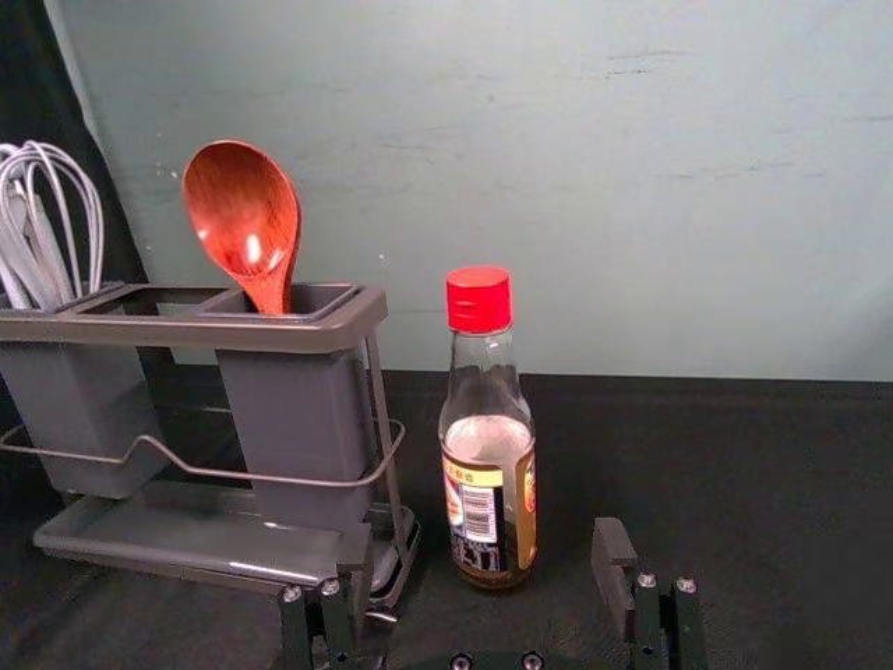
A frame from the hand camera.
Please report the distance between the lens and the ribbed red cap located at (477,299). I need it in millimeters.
232 mm.
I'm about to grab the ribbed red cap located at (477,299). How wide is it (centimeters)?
2.8 cm.
